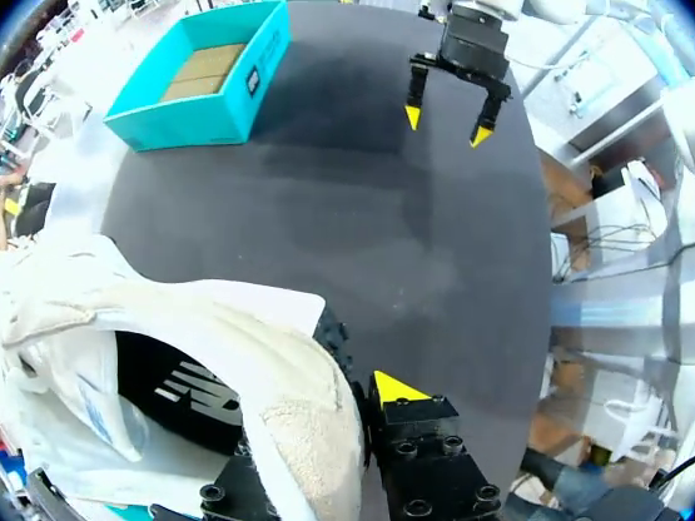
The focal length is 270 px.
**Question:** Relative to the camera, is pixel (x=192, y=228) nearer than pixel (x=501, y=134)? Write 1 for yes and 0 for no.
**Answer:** 1

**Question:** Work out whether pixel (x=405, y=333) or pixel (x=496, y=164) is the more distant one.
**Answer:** pixel (x=496, y=164)

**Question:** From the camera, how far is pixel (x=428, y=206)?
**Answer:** roughly 17.3 in

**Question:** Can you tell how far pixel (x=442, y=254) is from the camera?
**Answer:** roughly 16.8 in

